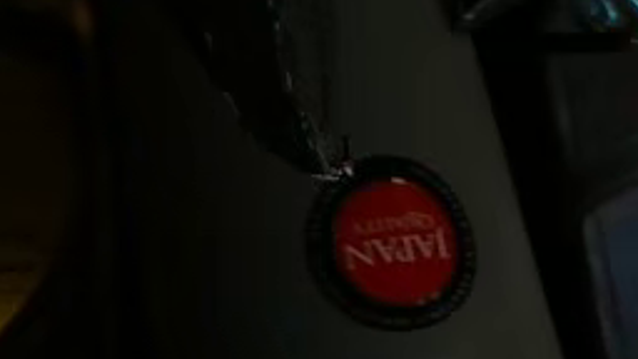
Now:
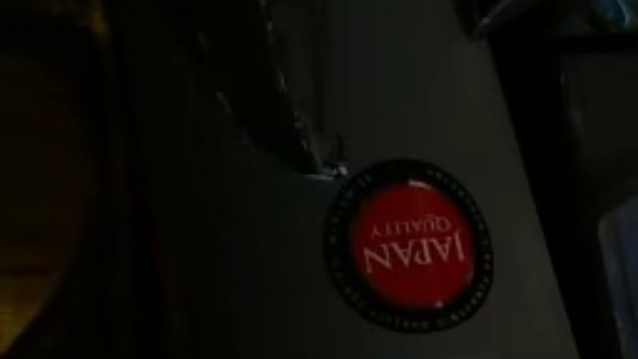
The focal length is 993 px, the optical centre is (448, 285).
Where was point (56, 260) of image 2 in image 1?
[39, 256]
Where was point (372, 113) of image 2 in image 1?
[355, 110]
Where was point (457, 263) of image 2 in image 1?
[439, 260]
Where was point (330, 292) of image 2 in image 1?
[311, 289]
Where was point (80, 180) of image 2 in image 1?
[65, 176]
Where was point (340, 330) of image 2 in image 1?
[321, 327]
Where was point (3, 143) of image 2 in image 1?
out of view
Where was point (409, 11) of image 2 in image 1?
[393, 8]
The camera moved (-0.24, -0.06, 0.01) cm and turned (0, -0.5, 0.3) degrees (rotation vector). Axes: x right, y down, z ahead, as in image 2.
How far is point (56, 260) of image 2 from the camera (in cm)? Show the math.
Match in image 1: (39, 256)
Lens distortion: small
Corrected for the turn = (39, 256) rotated by (0, 0.5, -0.3) degrees = (49, 258)
Parallax in x = 49 - 56 = -7 px, too small to triangulate
Depth by eye: about 36.3 cm
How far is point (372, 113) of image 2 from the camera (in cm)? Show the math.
Match in image 1: (355, 110)
Lens distortion: small
Corrected for the turn = (355, 110) rotated by (0, 0.5, -0.3) degrees = (363, 111)
Parallax in x = 363 - 372 = -9 px, too small to triangulate
Depth by eye: about 26.5 cm
